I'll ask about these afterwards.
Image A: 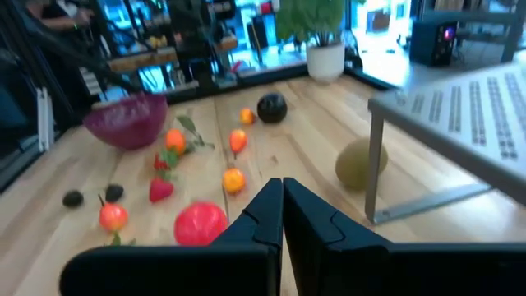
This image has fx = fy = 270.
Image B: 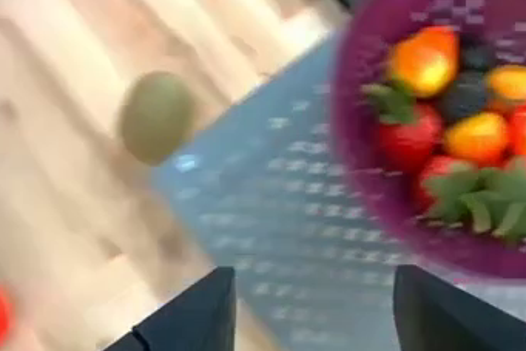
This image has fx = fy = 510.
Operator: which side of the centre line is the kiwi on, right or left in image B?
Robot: Left.
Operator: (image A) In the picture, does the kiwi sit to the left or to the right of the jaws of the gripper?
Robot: Right.
